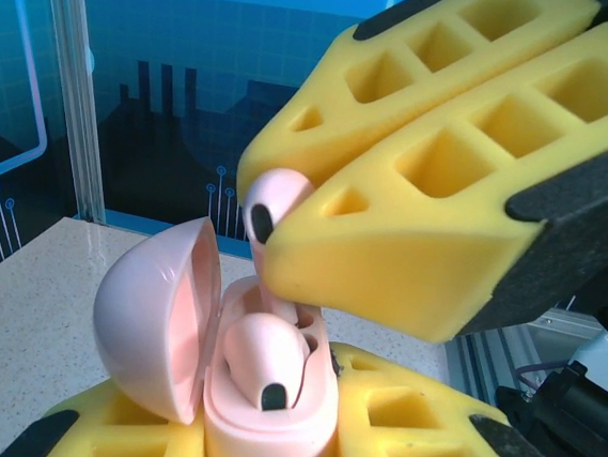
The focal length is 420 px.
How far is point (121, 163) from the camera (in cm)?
80.1
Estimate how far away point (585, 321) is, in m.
0.67
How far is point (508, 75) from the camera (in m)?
0.06
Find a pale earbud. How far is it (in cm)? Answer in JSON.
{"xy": [271, 210], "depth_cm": 6.4}
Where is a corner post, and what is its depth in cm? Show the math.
Pixel: (68, 87)
Opposite edges: (62, 93), (93, 89)
Size in the image = √((93 − 62)² + (93 − 89)²) = 31 px
Actual size ≈ 5.2 cm
Depth = focal length × actual size / size in the image = 420 × 5.2 / 31 = 70.5 cm
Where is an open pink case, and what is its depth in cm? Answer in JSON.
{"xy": [159, 322], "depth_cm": 5.5}
